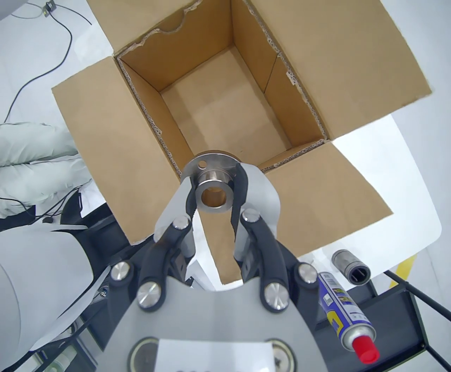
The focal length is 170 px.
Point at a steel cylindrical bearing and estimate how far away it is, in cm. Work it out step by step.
Location: (351, 266)
Edges: (343, 275), (359, 259)
Size in pixels = sqrt((359 - 343)^2 + (275 - 259)^2) = 23 px
Real size: about 4.9 cm
Distance from the camera = focal length * real size / size in pixels = 170 * 4.9 / 23 = 36.2 cm
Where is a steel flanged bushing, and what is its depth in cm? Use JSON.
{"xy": [210, 181], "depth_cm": 11.6}
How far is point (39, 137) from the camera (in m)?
0.61
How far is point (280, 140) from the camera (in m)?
0.40
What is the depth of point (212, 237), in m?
0.26
